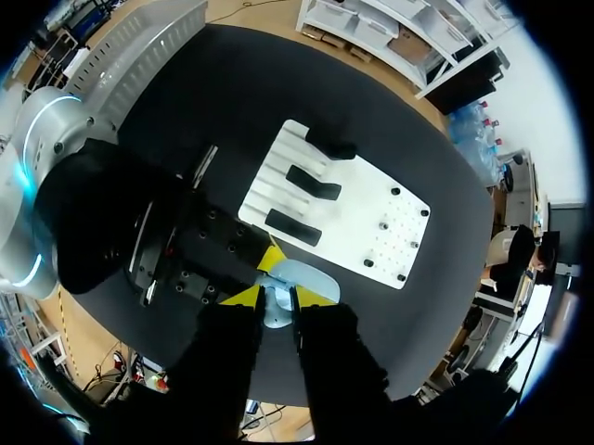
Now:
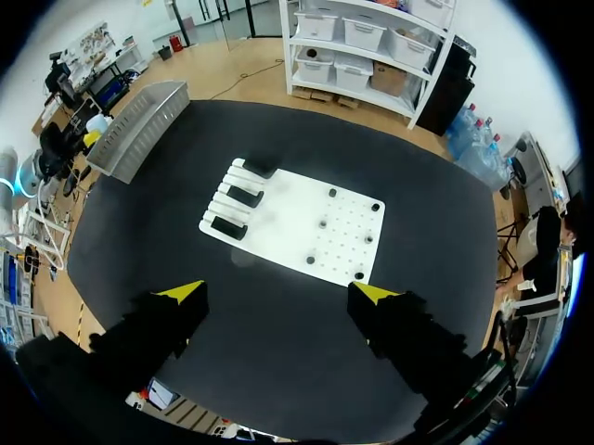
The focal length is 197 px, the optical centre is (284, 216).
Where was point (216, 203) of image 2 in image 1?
[264, 183]
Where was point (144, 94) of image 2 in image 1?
[137, 14]
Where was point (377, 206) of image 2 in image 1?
[426, 211]
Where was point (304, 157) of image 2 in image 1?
[369, 137]
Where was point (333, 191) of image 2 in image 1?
[397, 190]
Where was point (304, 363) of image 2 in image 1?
hidden
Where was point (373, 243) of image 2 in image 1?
[416, 247]
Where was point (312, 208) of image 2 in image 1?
[375, 204]
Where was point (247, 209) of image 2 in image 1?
[305, 197]
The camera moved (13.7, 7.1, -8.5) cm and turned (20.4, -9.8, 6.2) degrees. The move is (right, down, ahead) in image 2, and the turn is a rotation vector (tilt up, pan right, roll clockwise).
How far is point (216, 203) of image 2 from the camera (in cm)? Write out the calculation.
In image 1: (264, 183)
Lens distortion: small
With the camera's turn undone = (264, 183) rotated by (-20.4, 9.8, -6.2) degrees = (298, 254)
Shift in x = 298 - 216 = 82 px
Pixels from centre = 298 - 284 = 14 px
Depth = (focal length · move right - pixels from centre · move ahead) / shift = (197 · 13.7 - 14 · (-8.5)) / 82 = (2698.9 - (-119)) / 82 = 2817.9 / 82 = 34.4 cm
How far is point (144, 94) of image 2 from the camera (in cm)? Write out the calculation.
In image 1: (137, 14)
Lens distortion: too large to triangulate
Depth by eye ≈ 46.2 cm
